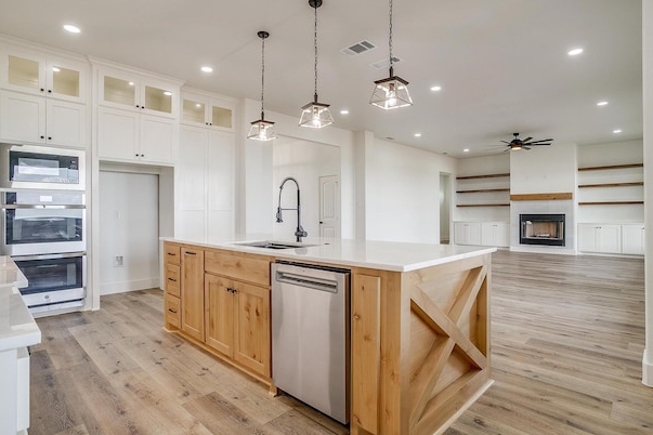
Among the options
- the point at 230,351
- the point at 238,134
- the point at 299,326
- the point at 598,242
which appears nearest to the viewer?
the point at 299,326

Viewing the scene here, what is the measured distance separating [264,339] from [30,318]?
156 cm

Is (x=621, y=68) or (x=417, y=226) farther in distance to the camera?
(x=417, y=226)

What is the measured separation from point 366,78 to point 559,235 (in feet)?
24.3

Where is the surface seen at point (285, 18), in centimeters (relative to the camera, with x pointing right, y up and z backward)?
(-39, 190, -335)

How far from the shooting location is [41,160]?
3.85 m

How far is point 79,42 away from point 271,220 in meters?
3.55

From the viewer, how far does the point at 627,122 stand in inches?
275

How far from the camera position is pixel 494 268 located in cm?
682

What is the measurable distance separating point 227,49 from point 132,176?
2.48m

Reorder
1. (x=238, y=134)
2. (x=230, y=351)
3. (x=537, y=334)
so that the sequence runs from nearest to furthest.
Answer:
(x=230, y=351) < (x=537, y=334) < (x=238, y=134)

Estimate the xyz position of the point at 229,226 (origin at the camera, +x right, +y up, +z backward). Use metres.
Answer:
(-1.58, -0.15, -5.73)

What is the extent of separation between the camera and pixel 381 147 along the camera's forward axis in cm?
863

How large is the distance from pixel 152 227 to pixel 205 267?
304 cm

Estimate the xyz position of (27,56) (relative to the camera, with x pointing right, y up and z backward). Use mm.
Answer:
(-3254, 1752, -3867)

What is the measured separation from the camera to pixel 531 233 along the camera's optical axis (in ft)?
31.6

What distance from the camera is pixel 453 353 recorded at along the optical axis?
83.6 inches

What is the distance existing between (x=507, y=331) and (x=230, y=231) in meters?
4.19

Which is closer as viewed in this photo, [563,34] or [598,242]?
[563,34]

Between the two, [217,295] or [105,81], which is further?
[105,81]

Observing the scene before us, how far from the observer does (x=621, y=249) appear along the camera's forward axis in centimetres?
827

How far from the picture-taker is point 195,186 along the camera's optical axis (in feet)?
17.4

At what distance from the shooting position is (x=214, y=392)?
2.27 m
